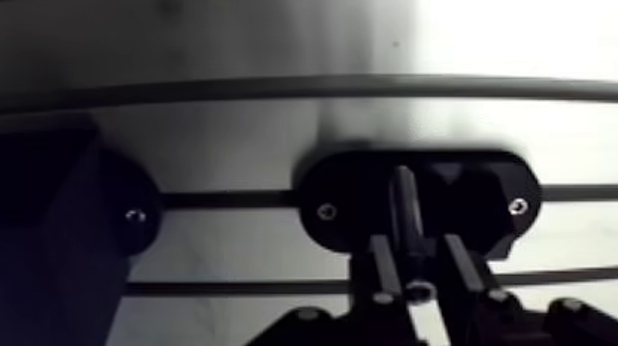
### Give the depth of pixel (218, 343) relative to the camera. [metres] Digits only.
0.286

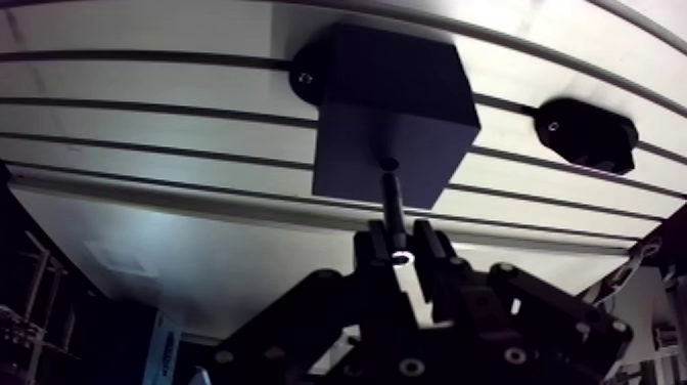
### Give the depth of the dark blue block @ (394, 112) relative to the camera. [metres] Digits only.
0.174

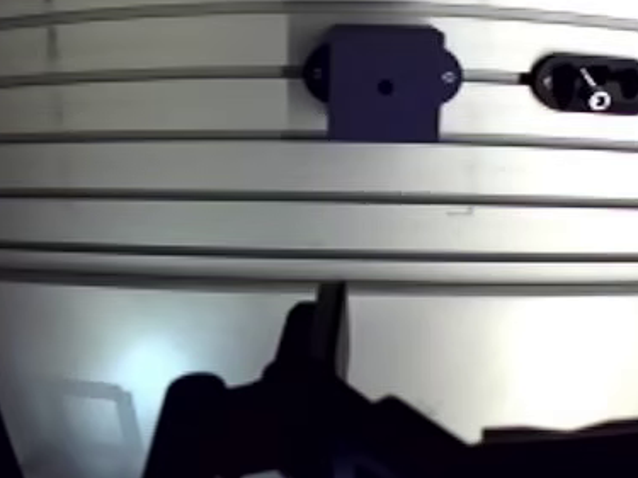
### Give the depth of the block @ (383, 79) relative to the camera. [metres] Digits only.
0.415

